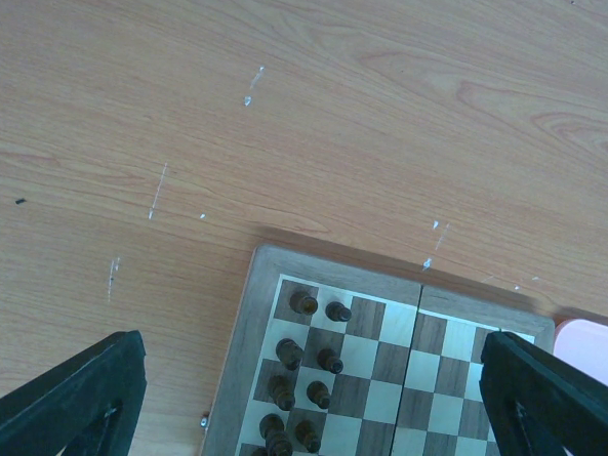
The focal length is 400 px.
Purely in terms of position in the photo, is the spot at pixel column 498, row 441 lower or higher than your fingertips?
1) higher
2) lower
2) lower
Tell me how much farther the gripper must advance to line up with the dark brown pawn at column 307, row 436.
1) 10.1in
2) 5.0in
2) 5.0in
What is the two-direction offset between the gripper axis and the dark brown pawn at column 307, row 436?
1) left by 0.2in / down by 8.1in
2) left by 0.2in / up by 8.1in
1) left by 0.2in / down by 8.1in
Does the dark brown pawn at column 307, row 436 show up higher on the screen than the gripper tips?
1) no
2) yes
1) no
